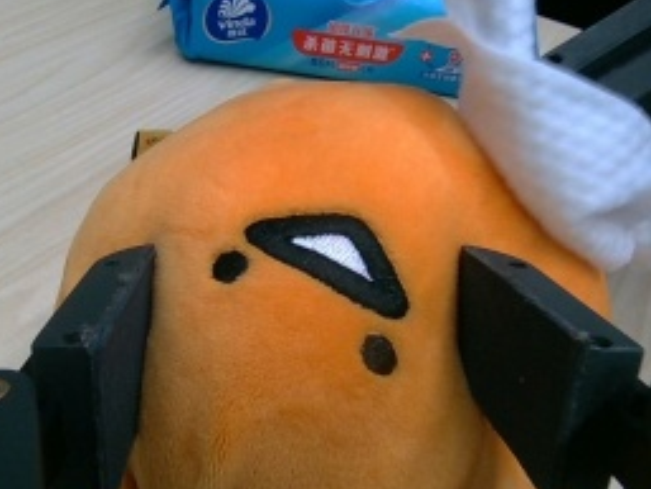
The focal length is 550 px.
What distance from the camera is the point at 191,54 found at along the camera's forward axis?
30.9 cm

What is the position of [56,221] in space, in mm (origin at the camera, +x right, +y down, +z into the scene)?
(-109, -9, 212)

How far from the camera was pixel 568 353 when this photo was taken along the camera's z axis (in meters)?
0.072

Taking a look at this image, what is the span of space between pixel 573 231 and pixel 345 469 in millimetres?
59

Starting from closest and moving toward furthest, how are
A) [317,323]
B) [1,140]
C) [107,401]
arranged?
[107,401] → [317,323] → [1,140]

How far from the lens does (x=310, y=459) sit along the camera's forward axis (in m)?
0.081

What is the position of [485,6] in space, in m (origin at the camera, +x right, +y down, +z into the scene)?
(0.028, -0.043, 0.103)

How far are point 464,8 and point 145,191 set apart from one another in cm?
6.7

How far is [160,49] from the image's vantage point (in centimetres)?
32.2

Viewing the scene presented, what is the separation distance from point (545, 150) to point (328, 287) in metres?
0.057

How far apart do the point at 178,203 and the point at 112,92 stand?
0.223 m

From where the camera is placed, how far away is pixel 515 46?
0.353 ft

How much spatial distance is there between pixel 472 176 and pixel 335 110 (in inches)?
1.09

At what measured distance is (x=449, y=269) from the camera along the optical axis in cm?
9.6

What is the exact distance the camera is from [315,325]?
86 millimetres

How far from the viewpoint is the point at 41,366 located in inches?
2.44

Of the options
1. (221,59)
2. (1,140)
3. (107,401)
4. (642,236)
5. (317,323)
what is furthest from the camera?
(221,59)

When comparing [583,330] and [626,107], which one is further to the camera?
[626,107]

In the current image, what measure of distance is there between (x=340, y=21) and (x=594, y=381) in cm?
26.6

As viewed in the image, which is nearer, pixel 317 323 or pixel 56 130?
pixel 317 323

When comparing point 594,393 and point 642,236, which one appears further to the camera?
point 642,236

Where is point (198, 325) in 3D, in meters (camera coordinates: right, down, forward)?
(-0.020, 0.013, 0.085)

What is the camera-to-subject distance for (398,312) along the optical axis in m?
0.091
